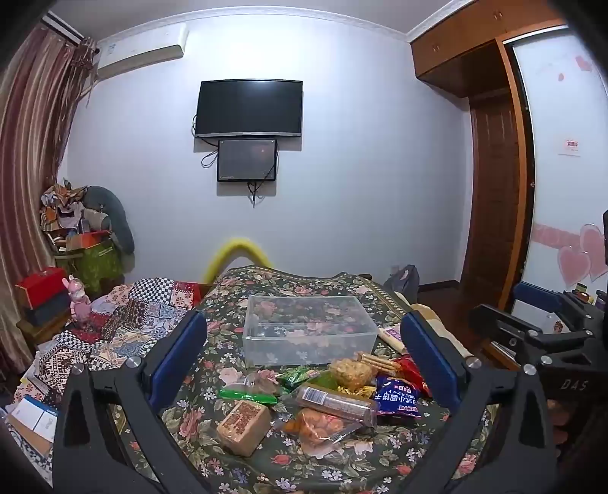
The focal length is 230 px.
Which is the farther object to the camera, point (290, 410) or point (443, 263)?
point (443, 263)

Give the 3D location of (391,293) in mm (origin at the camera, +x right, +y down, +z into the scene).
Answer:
(290, 161, 737)

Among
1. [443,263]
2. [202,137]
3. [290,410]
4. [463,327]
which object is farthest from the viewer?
[443,263]

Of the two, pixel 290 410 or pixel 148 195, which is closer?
pixel 290 410

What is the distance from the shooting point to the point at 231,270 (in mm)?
882

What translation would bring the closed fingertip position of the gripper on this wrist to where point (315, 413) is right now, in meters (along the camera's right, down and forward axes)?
(0.015, 0.191, 0.123)

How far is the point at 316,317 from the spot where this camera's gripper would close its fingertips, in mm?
447

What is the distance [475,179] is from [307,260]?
181.2 cm

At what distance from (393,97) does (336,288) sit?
5.530ft

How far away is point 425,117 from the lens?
1.66 m

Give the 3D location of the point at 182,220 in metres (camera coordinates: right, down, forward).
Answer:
(-0.876, -0.177, 1.495)

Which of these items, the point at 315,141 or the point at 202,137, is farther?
the point at 315,141

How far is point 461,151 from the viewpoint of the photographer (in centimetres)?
180.3

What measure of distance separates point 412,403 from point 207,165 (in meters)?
1.65

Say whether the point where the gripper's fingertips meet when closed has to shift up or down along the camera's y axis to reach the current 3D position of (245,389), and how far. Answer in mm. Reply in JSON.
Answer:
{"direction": "down", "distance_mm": 169}

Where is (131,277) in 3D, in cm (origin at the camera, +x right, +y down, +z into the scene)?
(-140.0, 25.7, 149.2)

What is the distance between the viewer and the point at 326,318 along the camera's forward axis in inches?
22.00

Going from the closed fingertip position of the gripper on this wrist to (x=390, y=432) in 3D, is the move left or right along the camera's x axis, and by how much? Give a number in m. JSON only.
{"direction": "right", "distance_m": 0.124}

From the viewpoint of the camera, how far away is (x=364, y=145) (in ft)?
5.32

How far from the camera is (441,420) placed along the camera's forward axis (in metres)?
0.24

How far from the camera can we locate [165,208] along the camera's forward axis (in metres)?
1.45

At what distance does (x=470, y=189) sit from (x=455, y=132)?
59.1 centimetres

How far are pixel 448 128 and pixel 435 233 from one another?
104.1 centimetres

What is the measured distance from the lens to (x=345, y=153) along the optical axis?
1611 mm

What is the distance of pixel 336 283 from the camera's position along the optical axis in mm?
856

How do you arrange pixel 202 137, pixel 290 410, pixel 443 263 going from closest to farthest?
pixel 290 410
pixel 202 137
pixel 443 263

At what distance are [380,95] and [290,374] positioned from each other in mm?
1966
